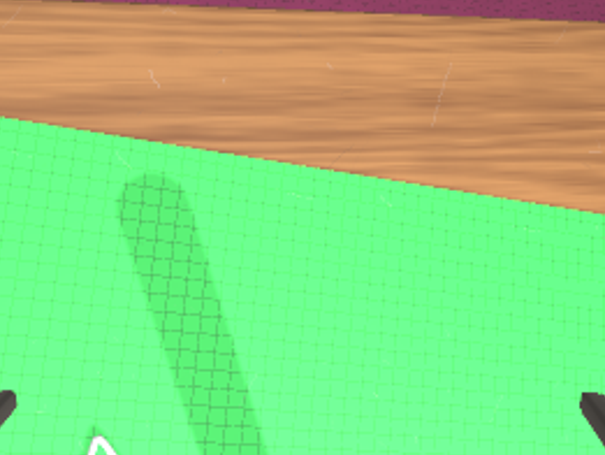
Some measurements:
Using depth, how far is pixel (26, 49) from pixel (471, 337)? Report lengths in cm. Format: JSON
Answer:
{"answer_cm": 30.7}
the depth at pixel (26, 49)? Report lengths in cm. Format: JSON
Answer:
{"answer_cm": 40.4}
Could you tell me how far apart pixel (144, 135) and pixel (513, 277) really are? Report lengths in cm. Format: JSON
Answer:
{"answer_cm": 24.3}
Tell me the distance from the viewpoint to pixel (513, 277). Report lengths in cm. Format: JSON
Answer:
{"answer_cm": 45.7}
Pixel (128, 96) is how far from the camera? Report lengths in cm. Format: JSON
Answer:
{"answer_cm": 41.4}
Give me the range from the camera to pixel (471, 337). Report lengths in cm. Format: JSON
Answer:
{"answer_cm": 44.2}
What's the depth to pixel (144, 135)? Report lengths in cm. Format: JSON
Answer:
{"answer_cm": 41.2}
